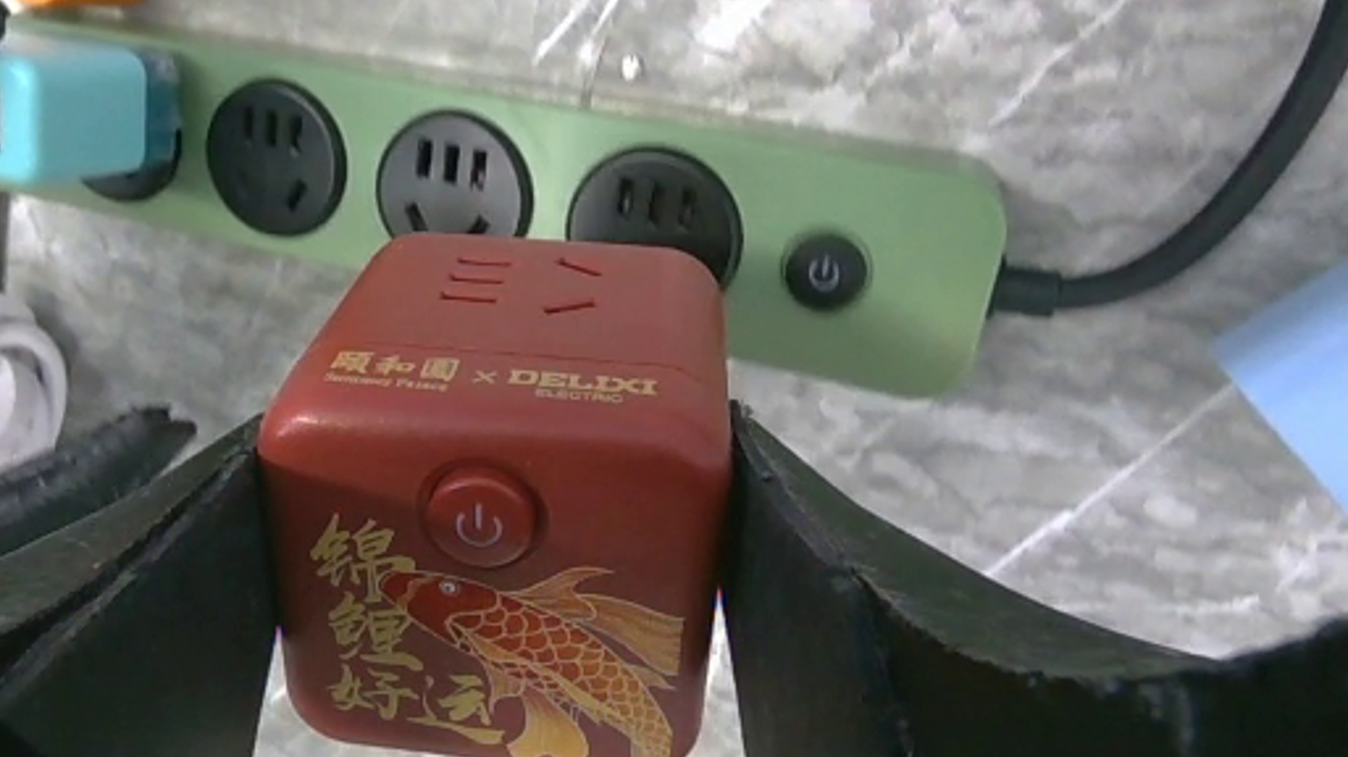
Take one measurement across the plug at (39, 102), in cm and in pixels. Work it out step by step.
Actual size ≈ 3.0 cm
Opposite edges: (39, 35), (39, 182)
Apparent size = 182 - 35 = 147 px
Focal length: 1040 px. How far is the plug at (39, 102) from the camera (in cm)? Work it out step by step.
Distance = focal length * actual size / apparent size = 1040 * 3.0 / 147 = 21.2 cm
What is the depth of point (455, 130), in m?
0.221
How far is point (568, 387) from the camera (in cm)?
12.3
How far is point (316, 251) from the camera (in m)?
0.244
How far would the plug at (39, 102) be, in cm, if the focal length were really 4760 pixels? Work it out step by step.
Distance = focal length * actual size / apparent size = 4760 * 3.0 / 147 = 97.1 cm
